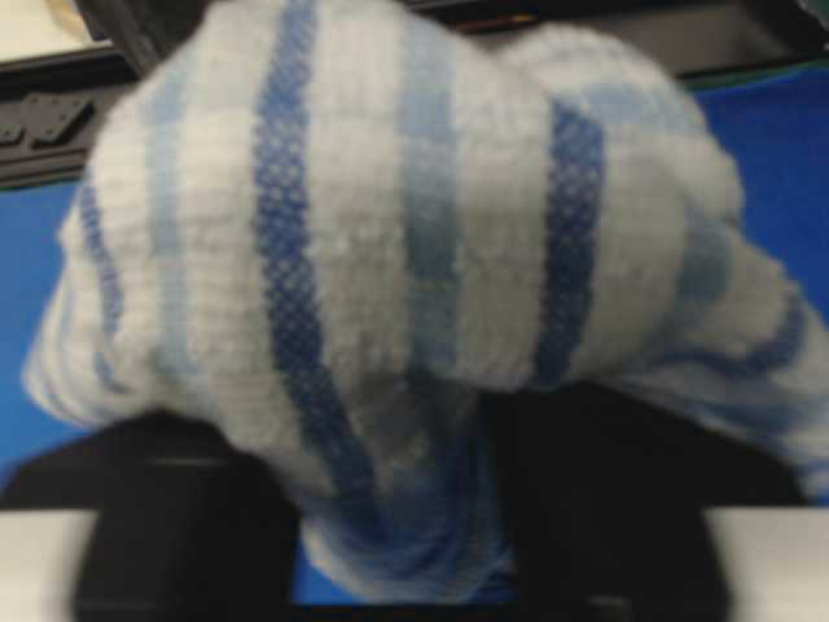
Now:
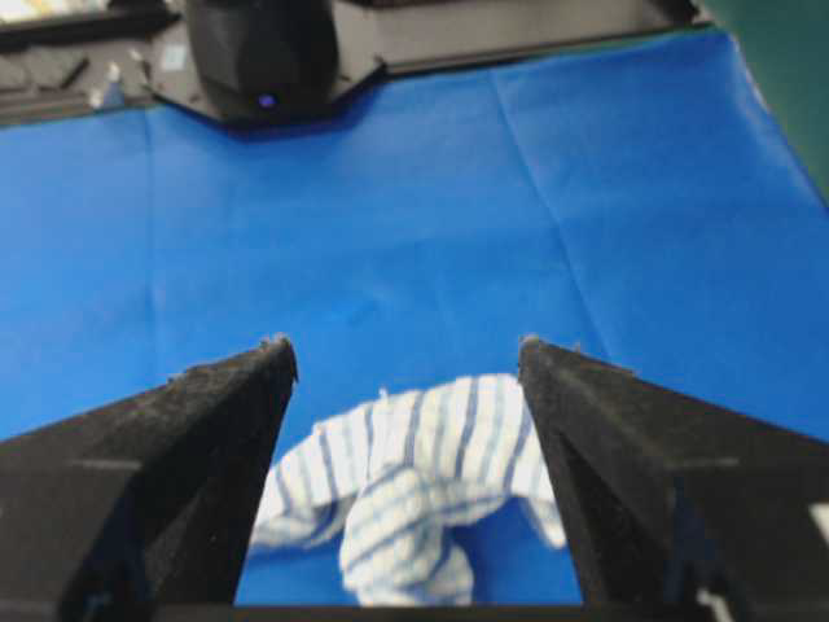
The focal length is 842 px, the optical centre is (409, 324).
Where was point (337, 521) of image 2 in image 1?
out of view
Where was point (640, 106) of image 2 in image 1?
[760, 160]
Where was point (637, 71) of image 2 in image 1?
[753, 115]
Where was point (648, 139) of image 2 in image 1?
[775, 203]
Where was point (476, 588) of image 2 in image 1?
out of view
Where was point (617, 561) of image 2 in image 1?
on the gripper
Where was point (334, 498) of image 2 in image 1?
out of view
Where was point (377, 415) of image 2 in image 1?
out of view
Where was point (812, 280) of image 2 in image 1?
out of view
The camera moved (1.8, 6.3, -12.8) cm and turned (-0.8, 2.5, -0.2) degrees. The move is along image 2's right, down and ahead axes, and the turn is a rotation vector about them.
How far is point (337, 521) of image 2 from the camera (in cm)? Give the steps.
In image 1: out of view, so can't triangulate
Estimated depth ≈ 44.1 cm
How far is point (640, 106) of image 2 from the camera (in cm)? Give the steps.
In image 1: (760, 160)
Lens distortion: small
With the camera's turn undone = (760, 160) rotated by (0.8, -2.5, 0.2) degrees = (719, 152)
Parallax in x = 719 - 640 = 79 px
Pixels from centre = 719 - 409 = 310 px
Depth = (focal length × move right - pixels from centre × move ahead) / parallax = (842 × 1.8 - 310 × (-12.8)) / 79 = (1515.6 - (-3968)) / 79 = 5483.6 / 79 = 69.4 cm
